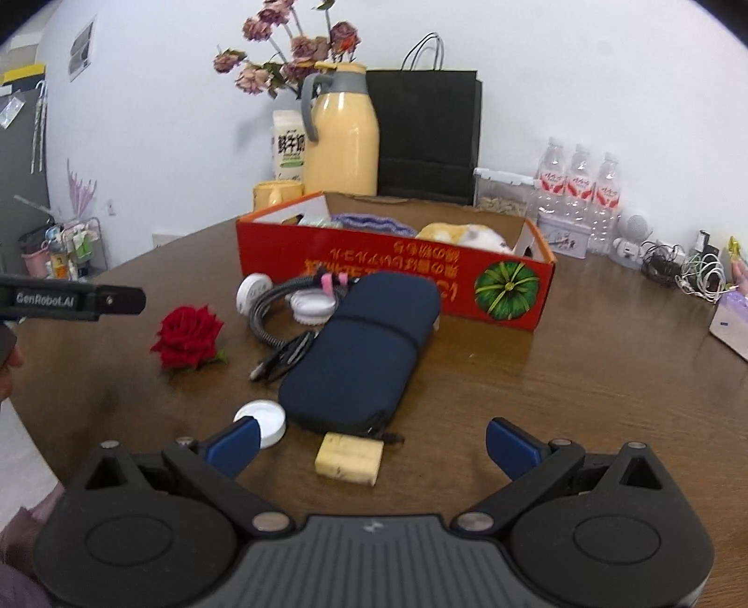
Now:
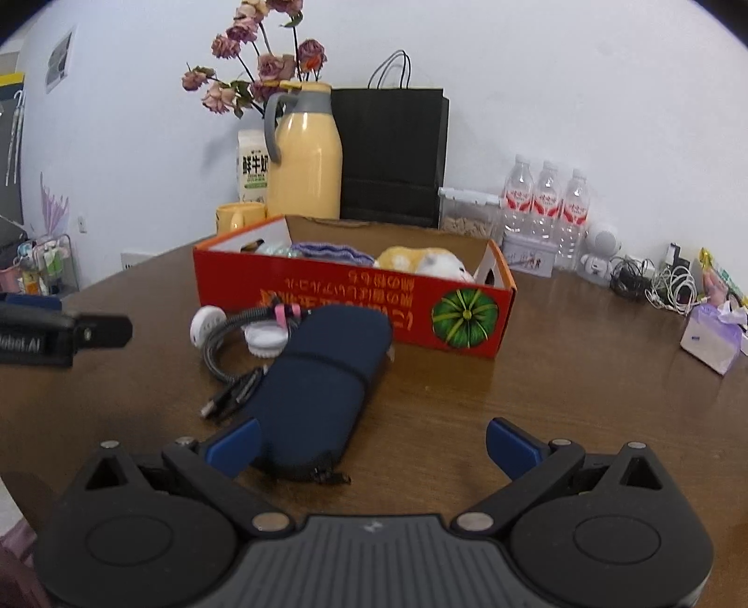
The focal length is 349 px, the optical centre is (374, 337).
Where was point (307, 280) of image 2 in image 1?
[353, 250]
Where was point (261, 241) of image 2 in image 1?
[300, 216]
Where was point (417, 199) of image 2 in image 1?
[453, 178]
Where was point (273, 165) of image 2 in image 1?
[310, 143]
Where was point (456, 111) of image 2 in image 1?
[489, 93]
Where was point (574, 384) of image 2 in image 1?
[610, 359]
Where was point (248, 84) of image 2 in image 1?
[281, 66]
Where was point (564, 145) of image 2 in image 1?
[597, 129]
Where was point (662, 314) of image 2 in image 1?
[692, 300]
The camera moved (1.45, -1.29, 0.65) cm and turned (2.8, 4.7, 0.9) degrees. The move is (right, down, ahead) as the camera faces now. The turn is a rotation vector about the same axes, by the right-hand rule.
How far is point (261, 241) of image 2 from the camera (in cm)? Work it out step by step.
Match in image 1: (300, 216)
Lens distortion: too large to triangulate
Estimated depth ~ 45.7 cm
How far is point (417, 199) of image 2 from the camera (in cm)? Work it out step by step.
Match in image 1: (453, 178)
Lens distortion: too large to triangulate
Estimated depth ~ 62.9 cm
